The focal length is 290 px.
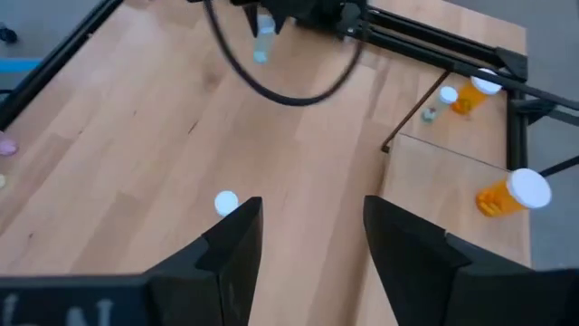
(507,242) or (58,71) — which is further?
(58,71)

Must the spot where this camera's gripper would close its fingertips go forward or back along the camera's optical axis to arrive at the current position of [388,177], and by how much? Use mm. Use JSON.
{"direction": "forward", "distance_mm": 277}

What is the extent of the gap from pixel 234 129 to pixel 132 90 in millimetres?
173

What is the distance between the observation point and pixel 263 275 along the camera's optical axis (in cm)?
36.0

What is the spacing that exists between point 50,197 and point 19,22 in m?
1.719

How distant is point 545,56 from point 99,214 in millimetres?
2527

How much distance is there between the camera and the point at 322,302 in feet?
1.159

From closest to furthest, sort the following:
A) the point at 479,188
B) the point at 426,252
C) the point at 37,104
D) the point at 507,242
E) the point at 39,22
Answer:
the point at 426,252
the point at 507,242
the point at 479,188
the point at 37,104
the point at 39,22

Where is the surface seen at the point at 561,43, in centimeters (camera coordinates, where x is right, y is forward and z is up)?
(182.7, 193.0, 77.1)

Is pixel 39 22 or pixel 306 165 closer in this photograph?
pixel 306 165

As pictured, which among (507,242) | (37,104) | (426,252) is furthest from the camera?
(37,104)

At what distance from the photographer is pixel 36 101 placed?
424 millimetres

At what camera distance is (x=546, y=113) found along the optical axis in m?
0.523

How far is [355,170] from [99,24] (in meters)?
0.504

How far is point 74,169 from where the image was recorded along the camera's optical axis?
388mm

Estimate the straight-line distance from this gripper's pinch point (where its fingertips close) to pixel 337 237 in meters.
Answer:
0.298

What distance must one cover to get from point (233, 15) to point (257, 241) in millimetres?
544

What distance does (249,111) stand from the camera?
1.499ft

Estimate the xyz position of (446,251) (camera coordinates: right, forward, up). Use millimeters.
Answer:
(36, 65, -21)

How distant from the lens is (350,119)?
1.550 ft

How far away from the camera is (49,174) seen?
38.2 cm

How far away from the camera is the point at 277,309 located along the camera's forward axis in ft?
1.132

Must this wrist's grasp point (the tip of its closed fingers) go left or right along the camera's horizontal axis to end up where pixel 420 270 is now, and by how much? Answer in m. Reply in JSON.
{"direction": "right", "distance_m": 0.022}

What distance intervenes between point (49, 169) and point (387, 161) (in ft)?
1.498

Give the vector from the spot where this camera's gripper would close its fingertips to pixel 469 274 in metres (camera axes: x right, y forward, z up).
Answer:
(0.025, -0.053, -0.004)

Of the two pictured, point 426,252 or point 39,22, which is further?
point 39,22

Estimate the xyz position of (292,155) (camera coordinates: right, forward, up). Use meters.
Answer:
(0.006, 0.434, 0.006)
